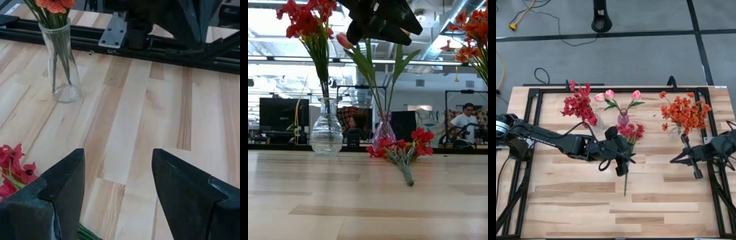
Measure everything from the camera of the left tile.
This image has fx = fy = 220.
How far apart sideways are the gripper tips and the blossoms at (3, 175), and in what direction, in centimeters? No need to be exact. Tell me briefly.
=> Approximately 14 centimetres to the left.
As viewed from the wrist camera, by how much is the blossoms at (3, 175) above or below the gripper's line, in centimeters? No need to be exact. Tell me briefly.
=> A correction of 11 centimetres down.
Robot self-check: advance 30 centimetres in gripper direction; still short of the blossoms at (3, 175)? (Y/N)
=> N.
